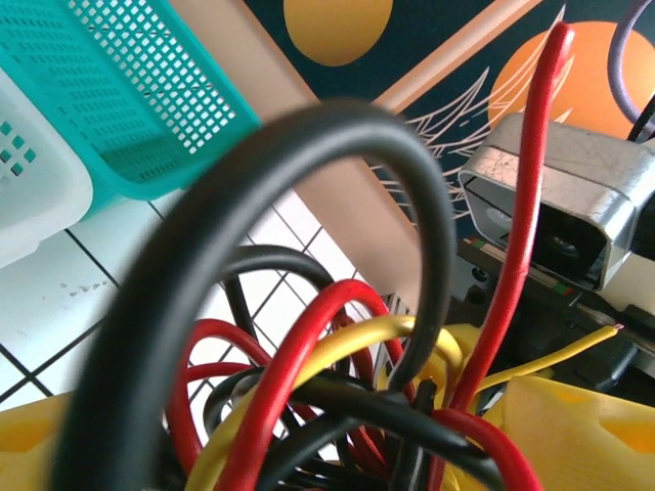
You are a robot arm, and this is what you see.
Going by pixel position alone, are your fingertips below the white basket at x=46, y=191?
Yes
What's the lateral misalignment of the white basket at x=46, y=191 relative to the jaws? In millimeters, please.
Left 176 millimeters
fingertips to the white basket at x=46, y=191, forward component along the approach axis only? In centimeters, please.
Approximately 16.9 centimeters
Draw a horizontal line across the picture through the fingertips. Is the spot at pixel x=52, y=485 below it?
Yes
